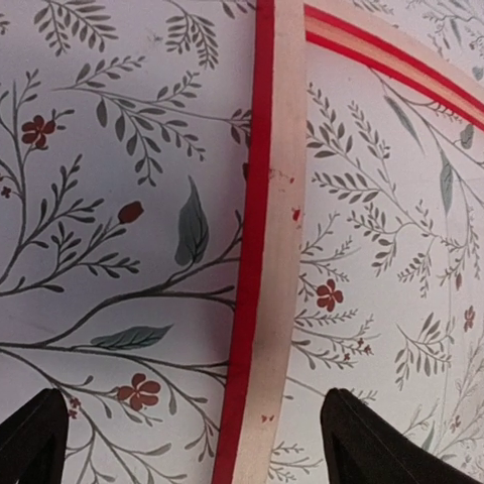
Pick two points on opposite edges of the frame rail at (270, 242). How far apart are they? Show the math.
Physical size ≈ 2.2 cm
Endpoints: (243, 240), (300, 246)
Size in the image = √((300 − 243)² + (246 − 240)²) = 57 px
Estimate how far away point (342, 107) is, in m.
0.151
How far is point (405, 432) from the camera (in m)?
0.156
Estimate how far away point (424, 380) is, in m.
0.159
